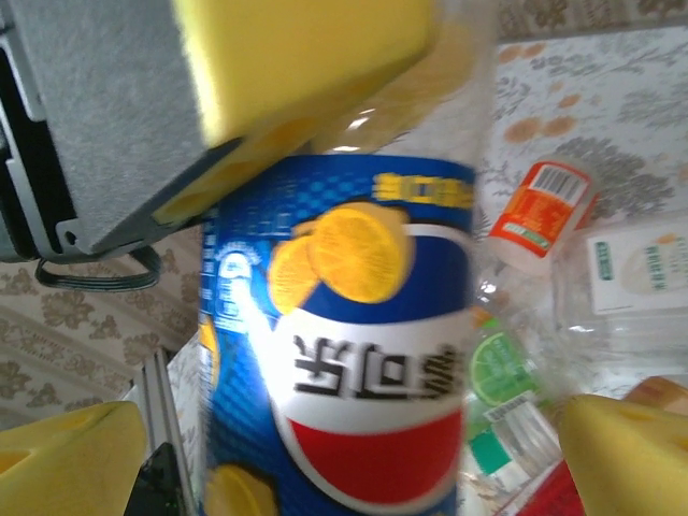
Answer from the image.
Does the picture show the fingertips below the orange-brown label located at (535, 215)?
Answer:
Yes.
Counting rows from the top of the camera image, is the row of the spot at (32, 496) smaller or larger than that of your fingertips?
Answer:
The row number is larger for the spot at (32, 496).
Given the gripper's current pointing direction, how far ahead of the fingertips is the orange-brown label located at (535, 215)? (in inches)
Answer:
The orange-brown label located at (535, 215) is 9.2 in ahead.
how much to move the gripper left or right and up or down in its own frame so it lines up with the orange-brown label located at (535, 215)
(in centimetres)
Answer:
The alignment correction needed for the orange-brown label located at (535, 215) in the gripper's own frame is 14.5 cm right and 3.4 cm down.
